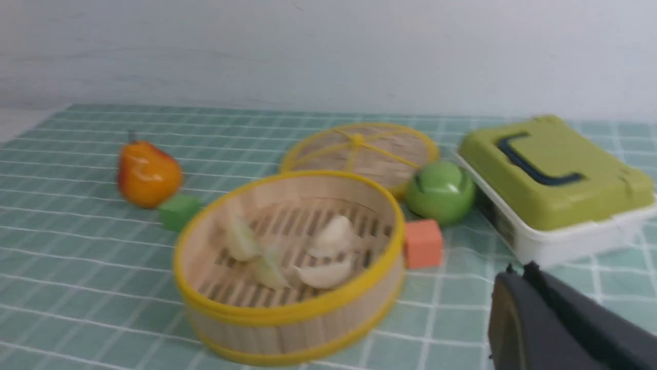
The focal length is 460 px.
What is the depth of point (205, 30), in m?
0.848
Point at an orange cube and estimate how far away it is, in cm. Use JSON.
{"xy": [423, 250], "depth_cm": 46.6}
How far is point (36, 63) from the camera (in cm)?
104.1
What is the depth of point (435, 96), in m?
0.764
